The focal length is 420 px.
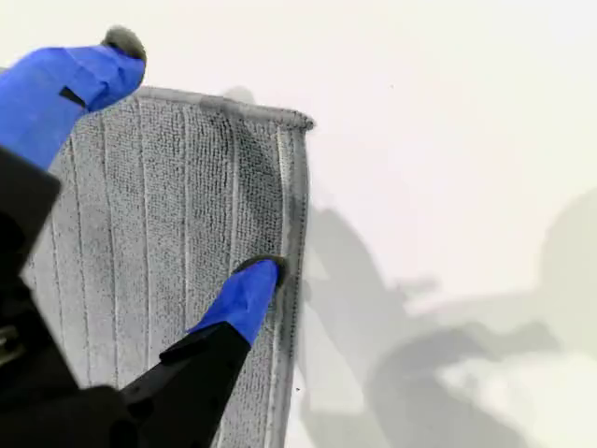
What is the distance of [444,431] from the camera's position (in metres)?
0.144

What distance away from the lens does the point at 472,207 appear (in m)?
0.128

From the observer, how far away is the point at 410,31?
130 millimetres

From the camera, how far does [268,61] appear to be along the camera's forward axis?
6.40 inches

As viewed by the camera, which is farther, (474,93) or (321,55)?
(321,55)

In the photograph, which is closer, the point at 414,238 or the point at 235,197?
the point at 414,238

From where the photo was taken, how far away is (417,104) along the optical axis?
13.3 cm

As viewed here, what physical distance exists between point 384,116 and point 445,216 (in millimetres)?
38

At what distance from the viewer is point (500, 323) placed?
129mm

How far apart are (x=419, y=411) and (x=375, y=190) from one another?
0.079 m

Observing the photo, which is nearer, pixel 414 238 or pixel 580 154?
pixel 580 154

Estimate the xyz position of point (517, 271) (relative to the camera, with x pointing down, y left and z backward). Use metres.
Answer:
(0.014, -0.064, -0.124)

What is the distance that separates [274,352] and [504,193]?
0.361ft

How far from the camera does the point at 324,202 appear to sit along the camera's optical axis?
0.521ft

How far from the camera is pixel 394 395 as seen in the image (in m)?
0.153

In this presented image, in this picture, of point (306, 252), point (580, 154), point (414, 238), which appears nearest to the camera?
point (580, 154)

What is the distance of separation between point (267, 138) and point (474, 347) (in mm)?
103

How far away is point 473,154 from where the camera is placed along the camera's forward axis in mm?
125

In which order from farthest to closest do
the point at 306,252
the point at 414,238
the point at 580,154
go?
the point at 306,252
the point at 414,238
the point at 580,154

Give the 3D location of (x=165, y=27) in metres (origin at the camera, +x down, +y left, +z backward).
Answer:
(-0.087, 0.059, -0.188)

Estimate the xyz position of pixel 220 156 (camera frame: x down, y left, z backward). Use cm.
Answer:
(-2.7, 3.2, -17.2)

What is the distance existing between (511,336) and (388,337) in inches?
1.61

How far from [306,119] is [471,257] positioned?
7.4cm
